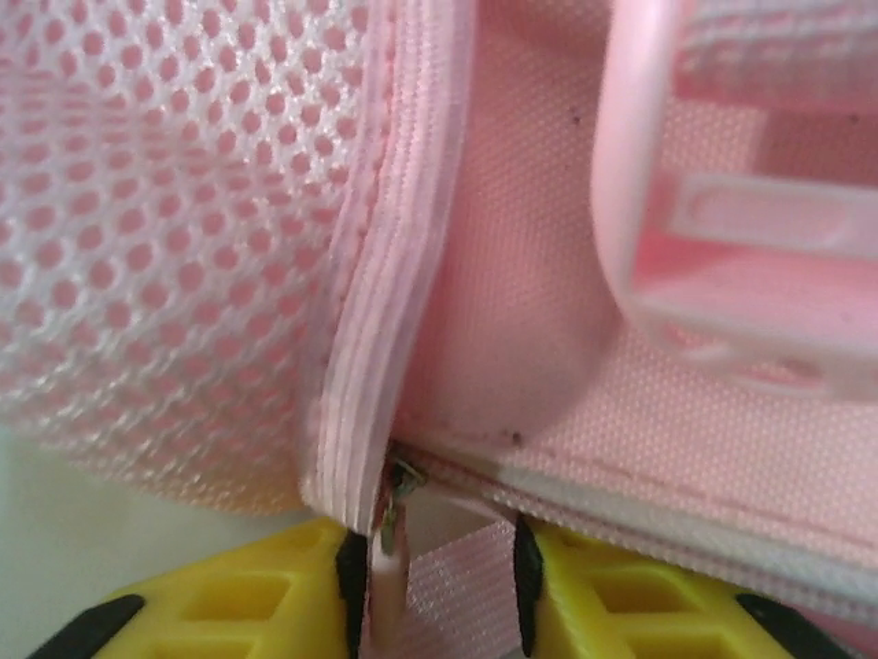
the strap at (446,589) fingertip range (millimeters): 36
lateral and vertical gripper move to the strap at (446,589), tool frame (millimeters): right by 1, then down by 32
